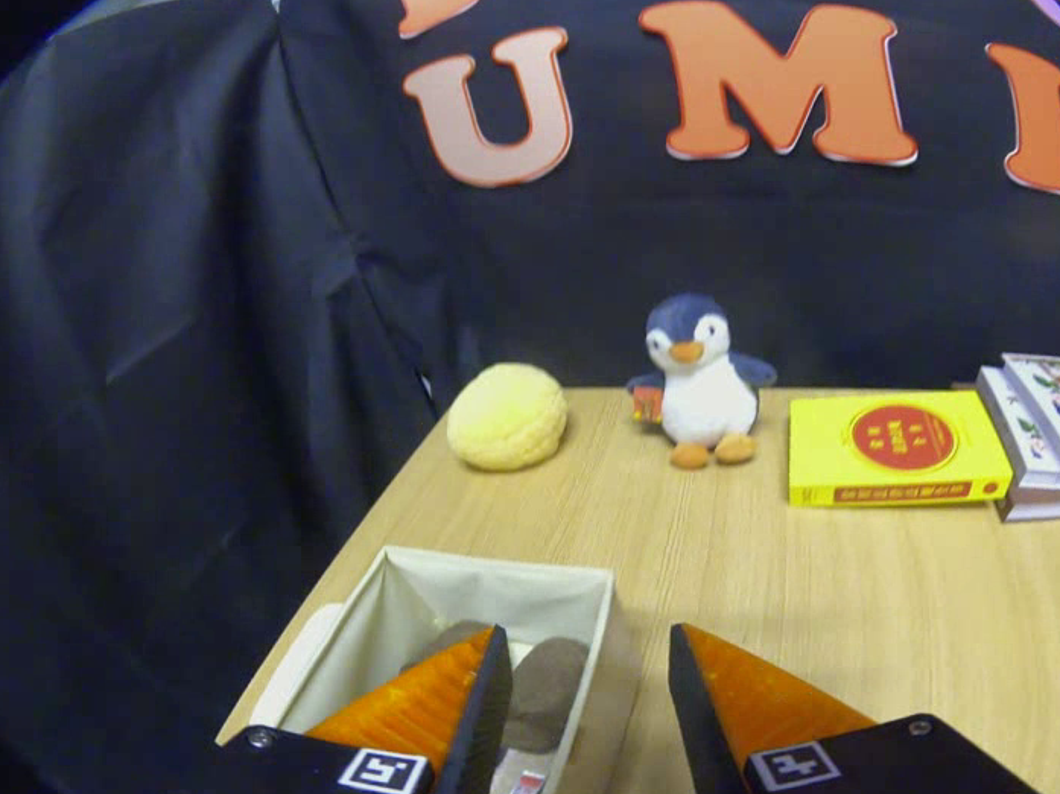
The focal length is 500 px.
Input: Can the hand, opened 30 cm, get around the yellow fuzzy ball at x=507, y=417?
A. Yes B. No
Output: A.
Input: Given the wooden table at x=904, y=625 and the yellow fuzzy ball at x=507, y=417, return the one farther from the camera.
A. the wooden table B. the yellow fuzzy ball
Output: B.
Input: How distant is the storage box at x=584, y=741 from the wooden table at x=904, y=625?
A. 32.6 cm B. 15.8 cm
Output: A.
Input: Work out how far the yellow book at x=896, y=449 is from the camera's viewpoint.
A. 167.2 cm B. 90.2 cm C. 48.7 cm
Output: C.
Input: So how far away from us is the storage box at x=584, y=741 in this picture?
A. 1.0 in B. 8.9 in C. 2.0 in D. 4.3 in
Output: B.
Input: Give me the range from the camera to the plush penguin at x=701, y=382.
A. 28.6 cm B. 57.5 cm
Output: B.
